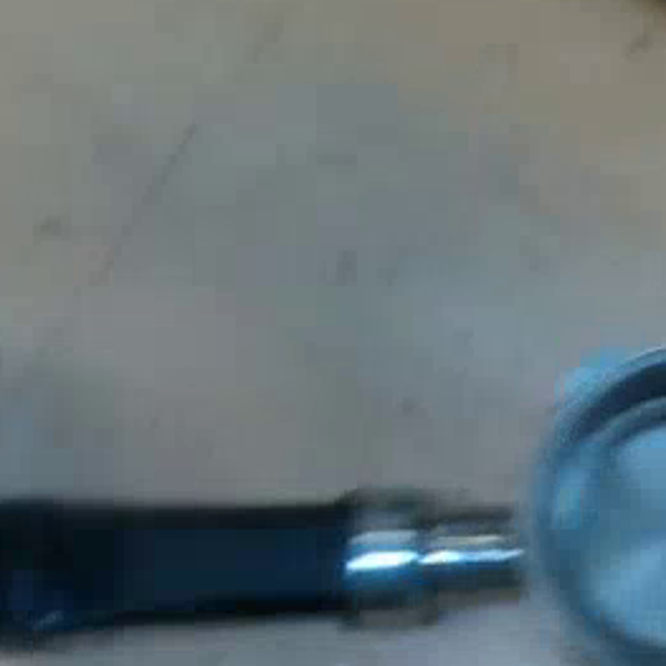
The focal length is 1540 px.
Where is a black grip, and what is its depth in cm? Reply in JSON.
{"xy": [49, 565], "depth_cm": 27.6}
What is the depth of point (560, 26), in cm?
30.9
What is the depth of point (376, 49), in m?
0.311
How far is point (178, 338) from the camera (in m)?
0.307
